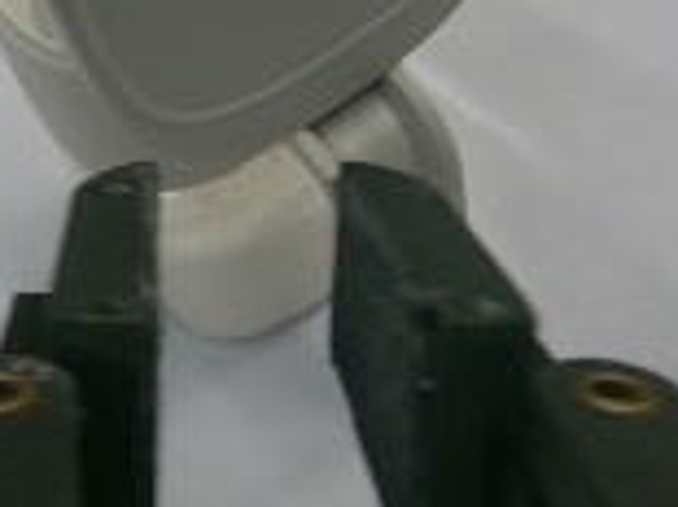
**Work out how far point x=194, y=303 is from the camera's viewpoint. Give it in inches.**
8.7 inches

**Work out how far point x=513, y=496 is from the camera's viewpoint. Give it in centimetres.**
8.1 centimetres

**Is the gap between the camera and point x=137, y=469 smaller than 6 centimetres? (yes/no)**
no

